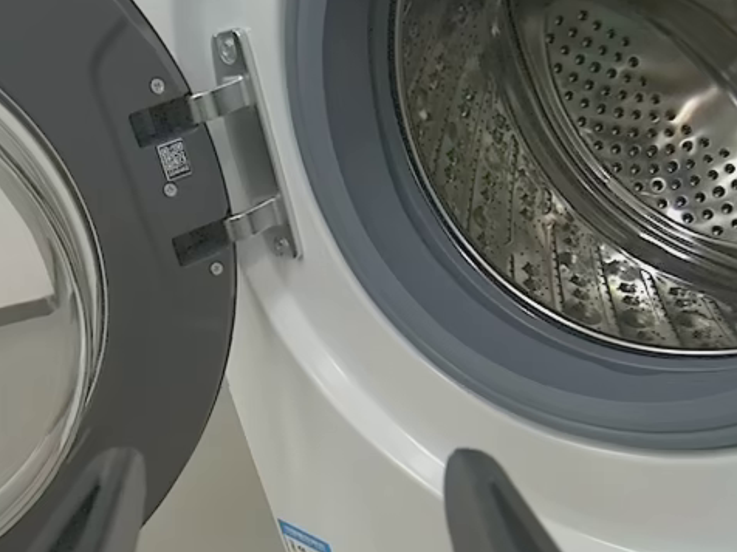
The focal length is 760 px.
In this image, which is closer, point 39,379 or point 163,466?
point 39,379

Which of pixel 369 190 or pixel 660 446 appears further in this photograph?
pixel 369 190

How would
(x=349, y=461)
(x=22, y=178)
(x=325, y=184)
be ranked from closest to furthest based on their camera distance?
1. (x=22, y=178)
2. (x=325, y=184)
3. (x=349, y=461)

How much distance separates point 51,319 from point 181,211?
9.4 cm

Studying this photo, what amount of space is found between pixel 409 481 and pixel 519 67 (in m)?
0.346

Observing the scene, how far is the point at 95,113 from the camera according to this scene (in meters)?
0.381

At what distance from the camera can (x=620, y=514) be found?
0.394m

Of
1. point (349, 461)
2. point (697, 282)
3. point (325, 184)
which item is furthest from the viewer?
point (697, 282)

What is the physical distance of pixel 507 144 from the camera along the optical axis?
63.6cm

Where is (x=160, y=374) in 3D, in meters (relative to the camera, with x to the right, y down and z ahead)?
(-0.122, 0.060, 0.432)

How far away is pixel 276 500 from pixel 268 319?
0.604 ft

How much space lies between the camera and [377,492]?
498mm

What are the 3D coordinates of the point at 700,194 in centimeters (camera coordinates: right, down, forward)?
(24.5, -5.7, 59.8)

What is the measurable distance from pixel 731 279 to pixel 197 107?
0.424 meters

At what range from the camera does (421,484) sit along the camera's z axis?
18.17 inches

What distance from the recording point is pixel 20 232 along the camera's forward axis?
0.359 metres

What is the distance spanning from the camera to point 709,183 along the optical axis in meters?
0.591

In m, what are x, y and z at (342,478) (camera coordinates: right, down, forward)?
(-0.016, 0.144, 0.517)

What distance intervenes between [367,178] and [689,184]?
0.950ft

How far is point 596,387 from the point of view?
1.284 ft

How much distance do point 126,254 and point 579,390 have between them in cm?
24.9

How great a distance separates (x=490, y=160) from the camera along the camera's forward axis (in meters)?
0.634

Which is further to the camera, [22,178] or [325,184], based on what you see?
[325,184]
